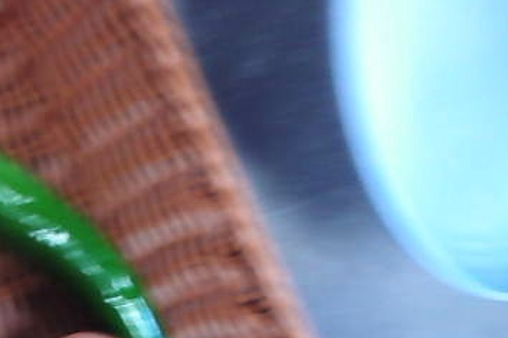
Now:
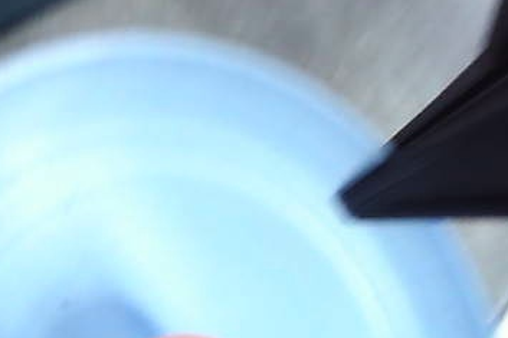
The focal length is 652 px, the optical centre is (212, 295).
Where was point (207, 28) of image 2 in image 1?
hidden
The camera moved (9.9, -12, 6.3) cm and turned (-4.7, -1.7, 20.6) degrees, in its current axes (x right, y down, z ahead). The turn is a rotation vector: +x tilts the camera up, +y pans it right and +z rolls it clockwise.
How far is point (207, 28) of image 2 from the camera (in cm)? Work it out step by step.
Same point in image 1: hidden, so can't triangulate
Depth by eye ~ 33.5 cm
